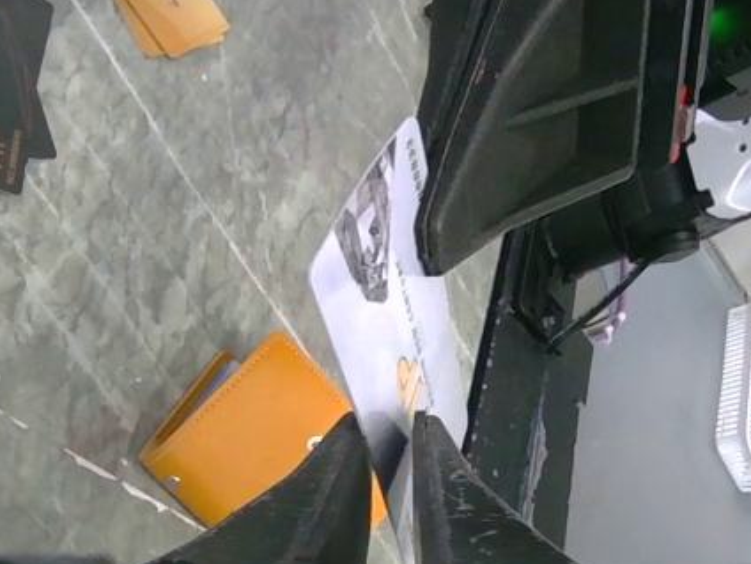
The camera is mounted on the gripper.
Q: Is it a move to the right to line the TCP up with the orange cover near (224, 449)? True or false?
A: false
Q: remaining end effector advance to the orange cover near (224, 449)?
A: 8.7 centimeters in the pointing direction.
